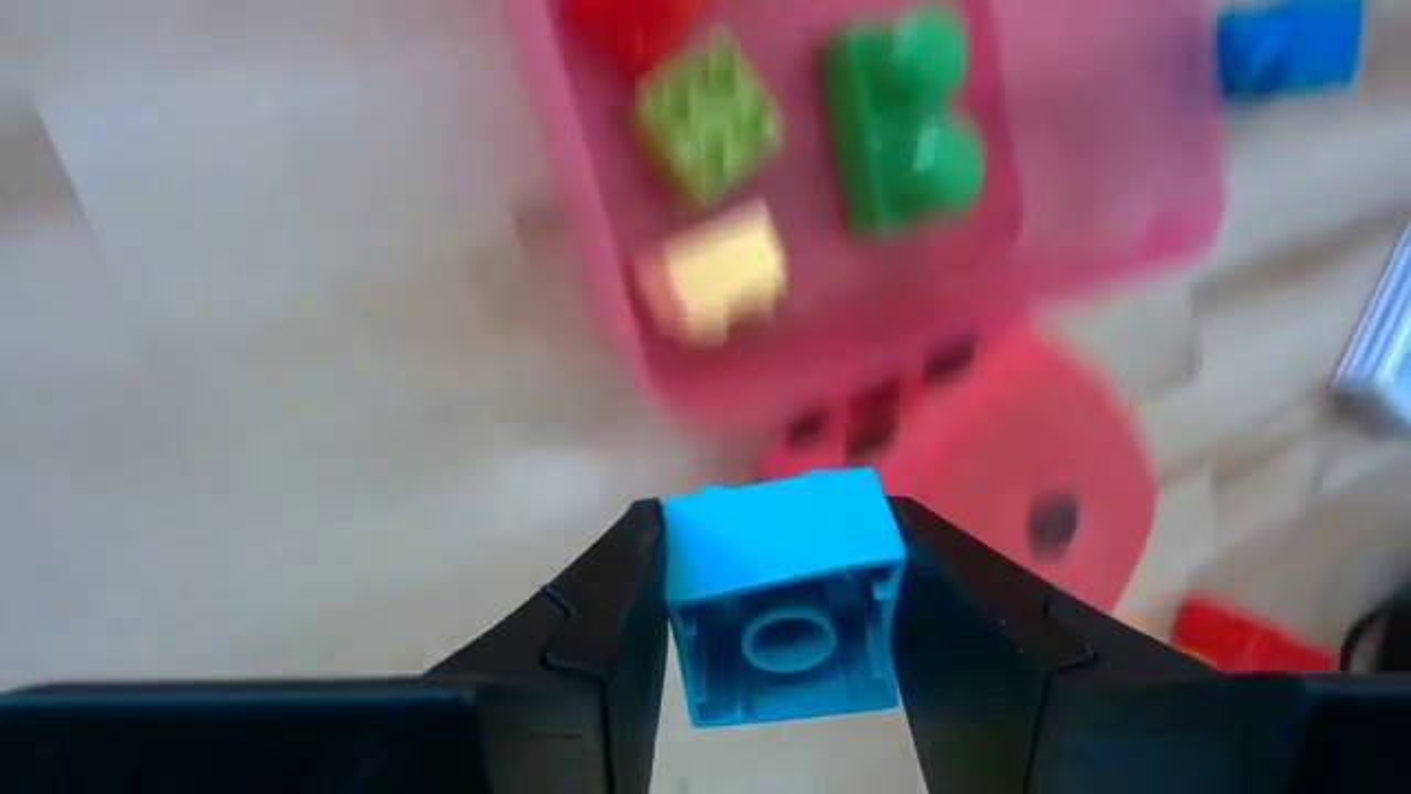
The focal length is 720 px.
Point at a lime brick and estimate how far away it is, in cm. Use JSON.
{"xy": [708, 111], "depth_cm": 19.5}
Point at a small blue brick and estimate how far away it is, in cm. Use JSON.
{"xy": [785, 550], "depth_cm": 9.3}
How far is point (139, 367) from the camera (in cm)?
17.5
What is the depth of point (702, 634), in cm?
9.9
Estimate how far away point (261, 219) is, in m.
0.180
